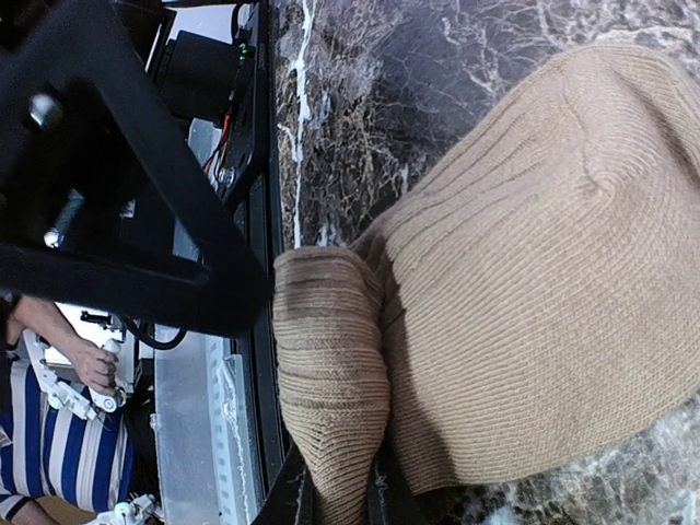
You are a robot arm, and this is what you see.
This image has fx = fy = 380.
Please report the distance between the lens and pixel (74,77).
5.3 centimetres.
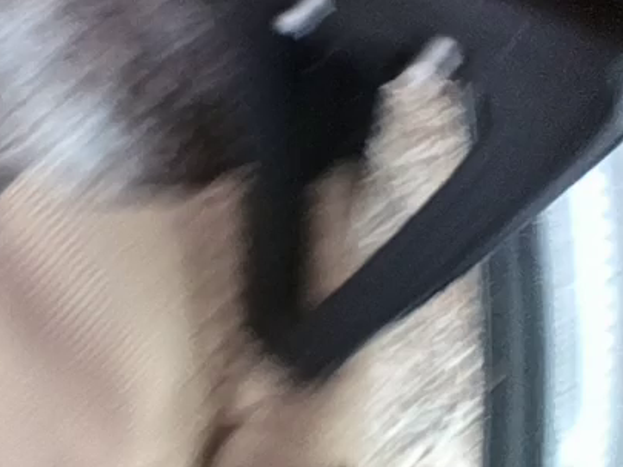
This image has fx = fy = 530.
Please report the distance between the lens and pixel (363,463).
12.9 centimetres.
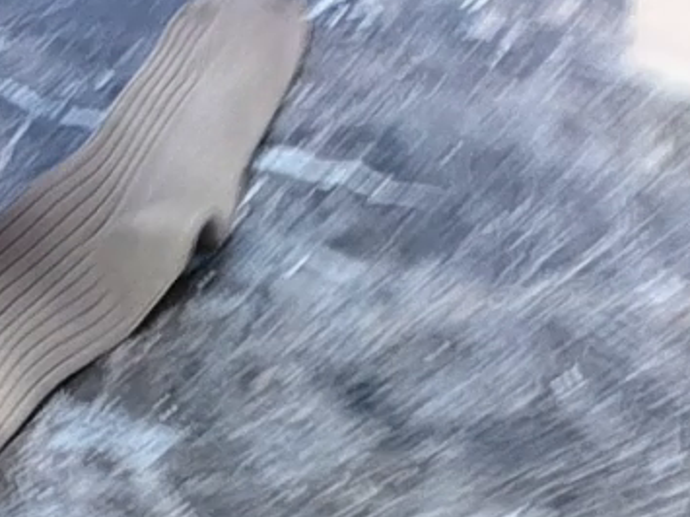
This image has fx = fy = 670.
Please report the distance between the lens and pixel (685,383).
15.1 centimetres.
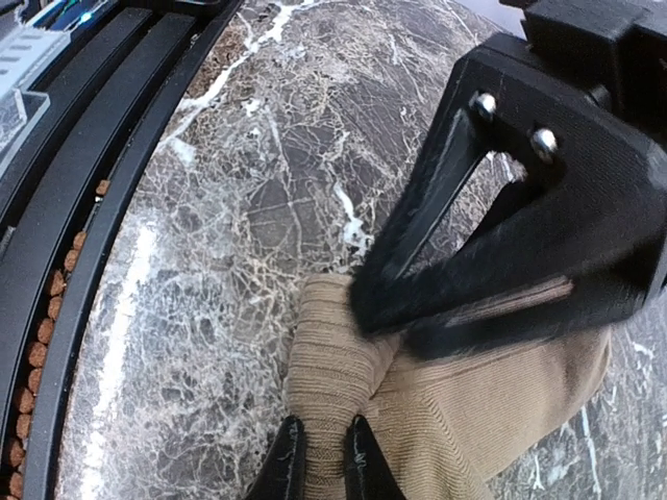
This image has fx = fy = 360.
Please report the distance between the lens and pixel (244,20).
18.7 centimetres.
